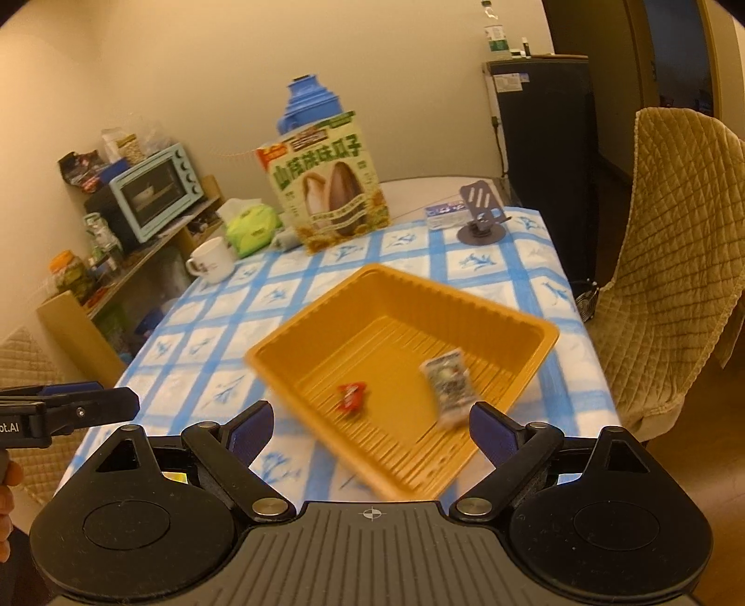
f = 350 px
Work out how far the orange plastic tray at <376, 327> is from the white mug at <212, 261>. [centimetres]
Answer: 45.7
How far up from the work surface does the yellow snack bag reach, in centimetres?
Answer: 23.3
